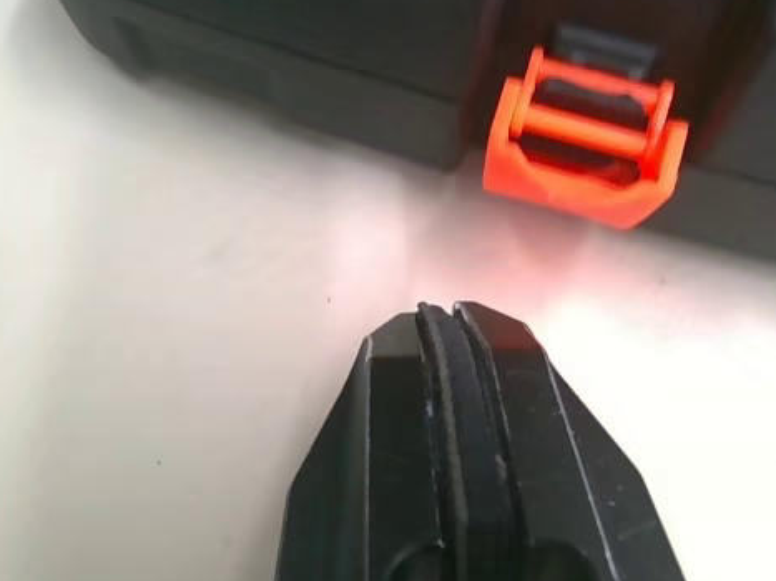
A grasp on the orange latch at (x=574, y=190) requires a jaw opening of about 3 cm.
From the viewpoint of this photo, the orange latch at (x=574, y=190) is 9 cm away.
